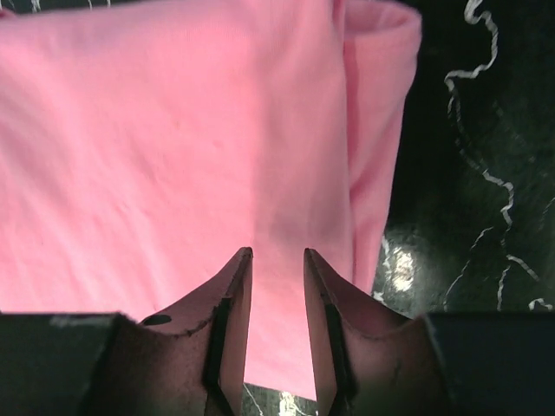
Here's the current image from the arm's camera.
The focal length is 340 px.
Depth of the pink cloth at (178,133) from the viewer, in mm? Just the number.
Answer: 163
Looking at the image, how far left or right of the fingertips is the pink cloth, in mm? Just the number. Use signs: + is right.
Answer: -47
